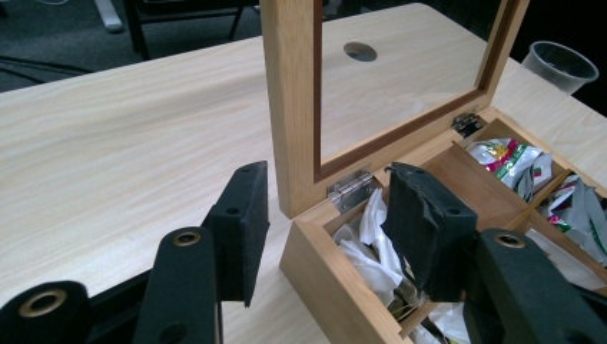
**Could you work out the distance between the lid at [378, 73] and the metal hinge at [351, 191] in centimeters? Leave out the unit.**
7.3

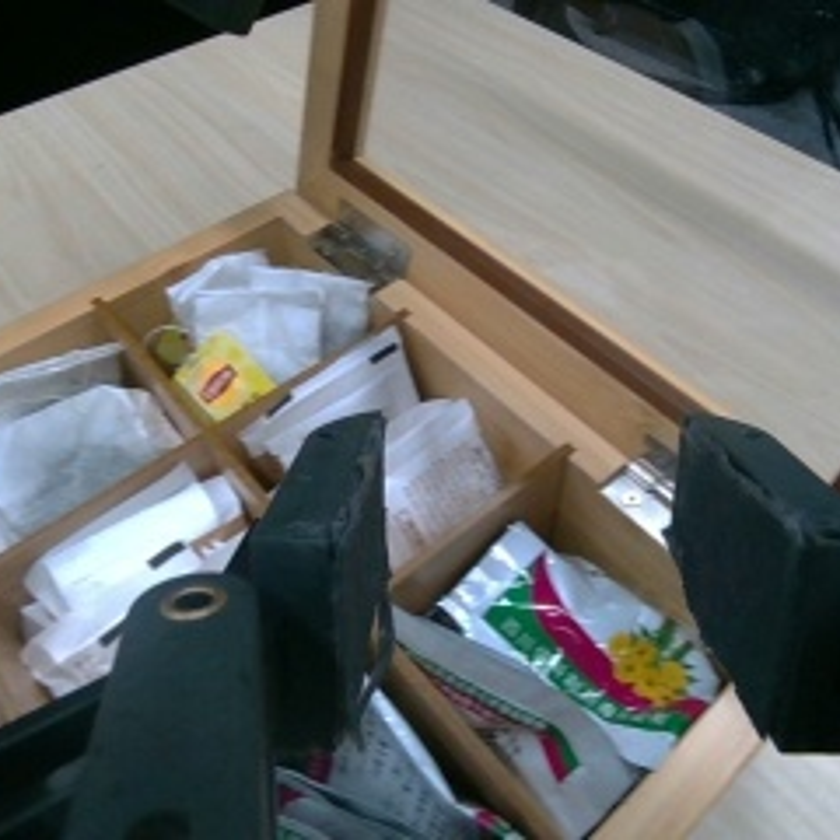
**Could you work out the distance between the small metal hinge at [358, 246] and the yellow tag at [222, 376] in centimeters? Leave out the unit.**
6.3

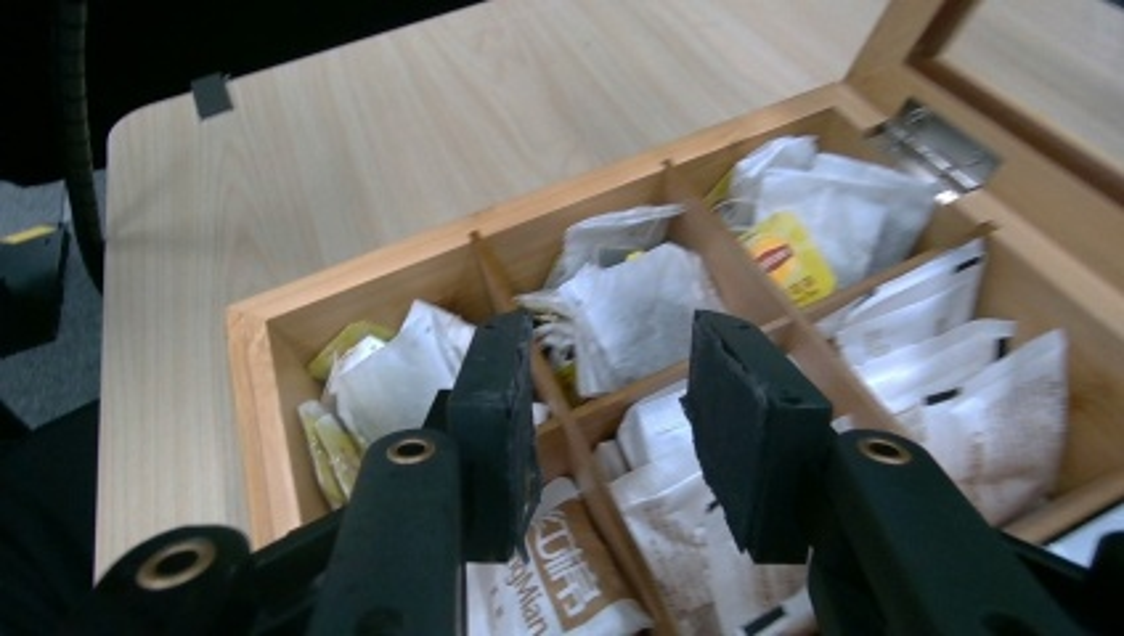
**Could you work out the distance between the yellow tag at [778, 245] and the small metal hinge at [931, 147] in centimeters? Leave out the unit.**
6.3

